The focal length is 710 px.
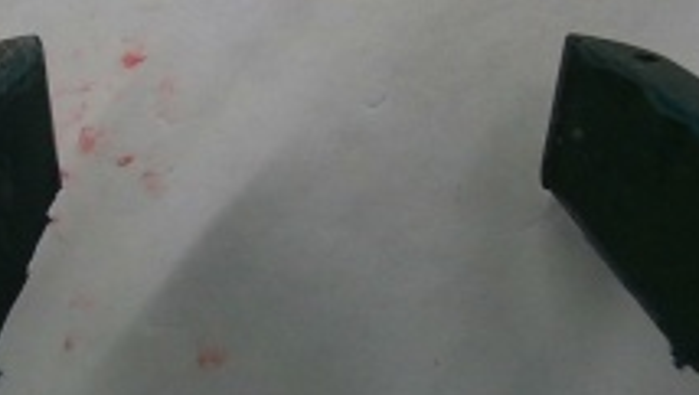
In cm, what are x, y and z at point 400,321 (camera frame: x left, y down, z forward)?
(-0.7, 1.8, 10.8)

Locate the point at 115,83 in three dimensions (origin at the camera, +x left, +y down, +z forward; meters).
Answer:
(0.044, -0.022, 0.129)

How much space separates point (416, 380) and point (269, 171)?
40 millimetres

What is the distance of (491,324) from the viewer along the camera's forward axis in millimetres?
106

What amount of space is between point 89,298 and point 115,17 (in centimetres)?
5.6

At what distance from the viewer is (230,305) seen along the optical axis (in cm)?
11.3

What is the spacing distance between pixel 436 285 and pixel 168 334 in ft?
0.139

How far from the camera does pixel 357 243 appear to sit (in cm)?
11.3

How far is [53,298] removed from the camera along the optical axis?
0.117 meters

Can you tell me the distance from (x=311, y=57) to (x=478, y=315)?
5.2 cm

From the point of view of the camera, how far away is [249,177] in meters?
0.119

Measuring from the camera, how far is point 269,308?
112 millimetres

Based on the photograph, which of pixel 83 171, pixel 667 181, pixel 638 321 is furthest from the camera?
pixel 83 171

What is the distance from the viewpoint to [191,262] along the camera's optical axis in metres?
0.116

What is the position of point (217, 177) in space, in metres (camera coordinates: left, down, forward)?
(0.023, -0.003, 0.120)

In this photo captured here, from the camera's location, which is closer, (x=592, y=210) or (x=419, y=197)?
(x=592, y=210)

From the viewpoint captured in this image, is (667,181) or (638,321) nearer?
(667,181)

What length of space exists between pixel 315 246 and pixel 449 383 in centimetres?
2.8

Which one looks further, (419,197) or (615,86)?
(419,197)

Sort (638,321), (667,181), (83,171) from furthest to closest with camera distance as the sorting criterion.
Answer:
(83,171), (638,321), (667,181)

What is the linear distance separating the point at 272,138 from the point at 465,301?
41 mm

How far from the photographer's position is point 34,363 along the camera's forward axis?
0.114 m

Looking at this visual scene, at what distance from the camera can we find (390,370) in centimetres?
10.6
